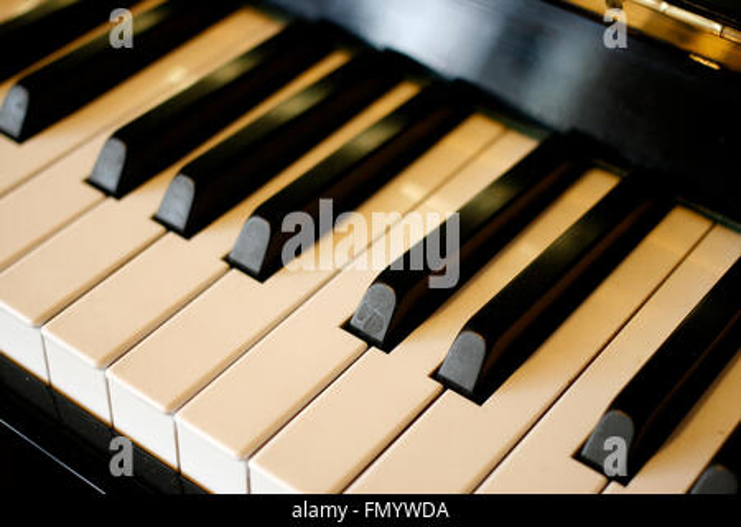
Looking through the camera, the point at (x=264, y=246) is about 423 millimeters away.
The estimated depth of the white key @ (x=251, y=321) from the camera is 412 millimeters.
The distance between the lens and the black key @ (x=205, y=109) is 464 millimeters.
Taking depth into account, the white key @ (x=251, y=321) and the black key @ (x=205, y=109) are 82 millimeters apart.
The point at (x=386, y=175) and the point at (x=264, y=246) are 48 millimeters apart.
